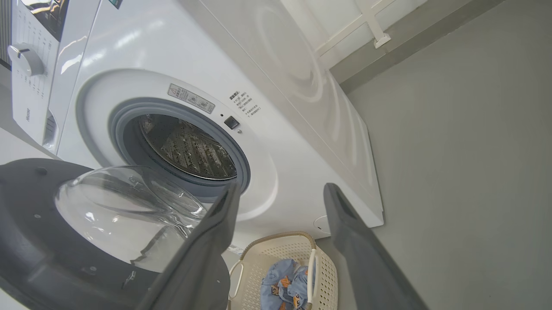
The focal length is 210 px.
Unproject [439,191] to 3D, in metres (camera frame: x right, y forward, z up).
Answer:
(0.408, 0.521, -0.047)

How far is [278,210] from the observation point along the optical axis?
563mm

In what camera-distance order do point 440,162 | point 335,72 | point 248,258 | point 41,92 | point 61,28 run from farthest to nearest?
point 335,72
point 248,258
point 440,162
point 41,92
point 61,28

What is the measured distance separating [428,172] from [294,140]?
43.0cm

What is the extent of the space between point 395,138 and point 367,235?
2.479 feet

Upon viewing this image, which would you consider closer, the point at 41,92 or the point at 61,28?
the point at 61,28

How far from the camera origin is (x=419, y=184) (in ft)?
1.863

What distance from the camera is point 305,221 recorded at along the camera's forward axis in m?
0.584

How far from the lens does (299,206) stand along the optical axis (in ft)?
1.753

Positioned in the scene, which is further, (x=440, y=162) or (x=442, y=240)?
(x=440, y=162)

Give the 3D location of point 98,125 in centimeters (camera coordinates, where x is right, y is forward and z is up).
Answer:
(-39.8, 47.0, 10.6)

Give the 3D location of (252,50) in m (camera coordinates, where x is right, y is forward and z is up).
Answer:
(-0.038, 0.347, 0.200)

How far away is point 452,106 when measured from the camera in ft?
2.090

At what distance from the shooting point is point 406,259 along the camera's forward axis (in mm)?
485

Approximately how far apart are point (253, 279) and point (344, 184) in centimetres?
44.2

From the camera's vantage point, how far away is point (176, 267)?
2.48 inches

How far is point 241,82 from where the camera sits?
0.318m

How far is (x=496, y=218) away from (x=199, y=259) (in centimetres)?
58.7

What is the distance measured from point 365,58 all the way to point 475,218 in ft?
2.939

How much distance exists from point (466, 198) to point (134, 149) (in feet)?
2.662

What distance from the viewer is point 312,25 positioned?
106.5 centimetres

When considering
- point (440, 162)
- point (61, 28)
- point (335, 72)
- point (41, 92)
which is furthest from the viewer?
point (335, 72)

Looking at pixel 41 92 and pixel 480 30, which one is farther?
pixel 480 30
